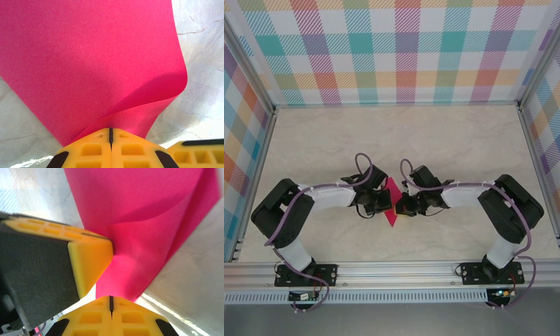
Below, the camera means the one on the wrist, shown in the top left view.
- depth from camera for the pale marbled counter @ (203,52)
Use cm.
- 11.5 cm
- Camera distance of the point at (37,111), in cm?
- 6.5 cm
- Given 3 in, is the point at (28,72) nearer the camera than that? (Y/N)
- Y
